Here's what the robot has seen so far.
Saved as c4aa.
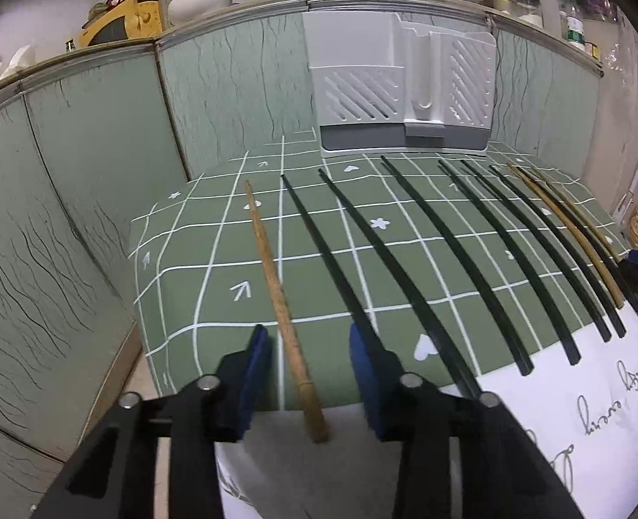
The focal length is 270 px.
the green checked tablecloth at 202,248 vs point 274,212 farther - Point 274,212
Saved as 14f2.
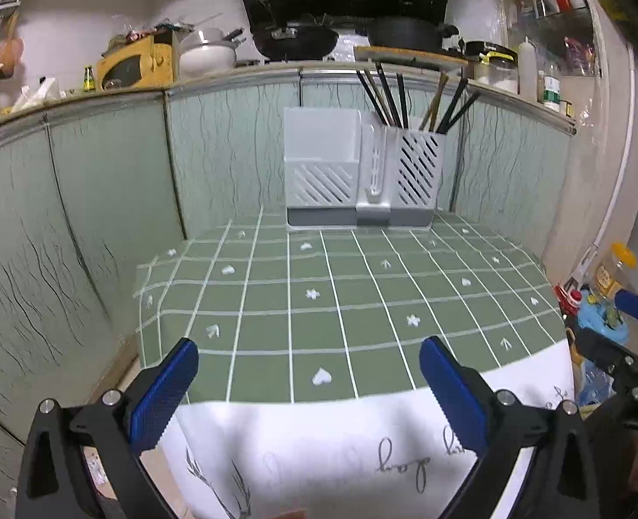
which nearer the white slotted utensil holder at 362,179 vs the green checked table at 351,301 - The green checked table
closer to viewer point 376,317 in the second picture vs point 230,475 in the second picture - Point 230,475 in the second picture
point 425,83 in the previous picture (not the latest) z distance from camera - 24.8 cm
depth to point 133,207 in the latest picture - 63.4 cm
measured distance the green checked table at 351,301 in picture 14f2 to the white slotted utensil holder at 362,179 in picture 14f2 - 19.2 cm
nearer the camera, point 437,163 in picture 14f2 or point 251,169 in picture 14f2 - Point 437,163 in picture 14f2
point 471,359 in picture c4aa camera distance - 11.3 cm
